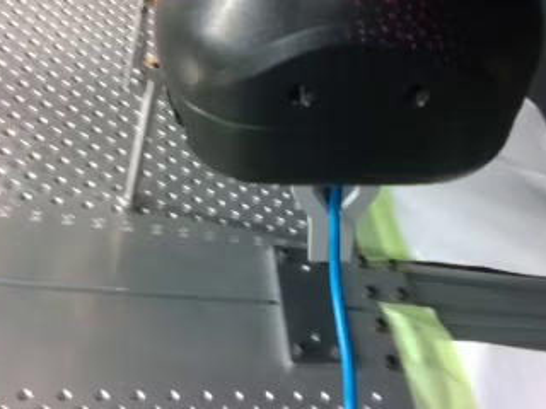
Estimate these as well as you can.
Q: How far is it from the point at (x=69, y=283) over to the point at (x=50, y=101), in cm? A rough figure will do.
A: 18 centimeters.
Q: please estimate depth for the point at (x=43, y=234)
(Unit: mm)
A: 356 millimeters.
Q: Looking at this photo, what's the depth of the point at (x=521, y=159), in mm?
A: 673 millimeters.
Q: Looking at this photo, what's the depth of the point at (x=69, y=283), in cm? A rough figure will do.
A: 34 centimeters.
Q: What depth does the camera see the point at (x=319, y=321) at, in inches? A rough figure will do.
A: 15 inches.
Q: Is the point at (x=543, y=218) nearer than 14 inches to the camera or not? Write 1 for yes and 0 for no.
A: 0
